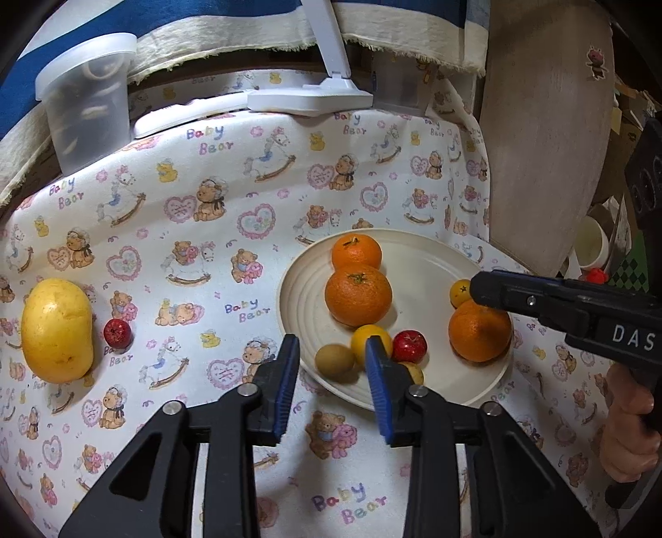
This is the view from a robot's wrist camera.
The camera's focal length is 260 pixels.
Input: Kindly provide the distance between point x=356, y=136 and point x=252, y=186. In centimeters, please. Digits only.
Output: 11.4
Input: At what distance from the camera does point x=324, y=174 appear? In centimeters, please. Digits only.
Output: 23.2
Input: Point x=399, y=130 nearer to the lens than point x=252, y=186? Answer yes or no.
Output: no
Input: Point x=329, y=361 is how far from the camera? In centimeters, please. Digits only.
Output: 14.6
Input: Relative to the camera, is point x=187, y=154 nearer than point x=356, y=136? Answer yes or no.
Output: yes
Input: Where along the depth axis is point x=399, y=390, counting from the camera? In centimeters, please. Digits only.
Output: 8.0
